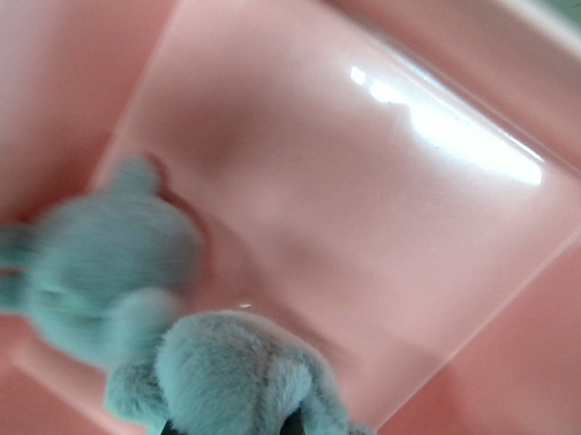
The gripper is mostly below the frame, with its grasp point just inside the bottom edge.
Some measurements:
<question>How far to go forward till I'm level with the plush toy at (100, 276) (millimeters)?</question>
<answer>35 millimeters</answer>
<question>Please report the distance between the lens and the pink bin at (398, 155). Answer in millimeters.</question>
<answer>212 millimeters</answer>
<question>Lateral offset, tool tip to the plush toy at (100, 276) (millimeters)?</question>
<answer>Left: 61 millimeters</answer>
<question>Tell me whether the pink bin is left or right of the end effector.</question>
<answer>Right</answer>
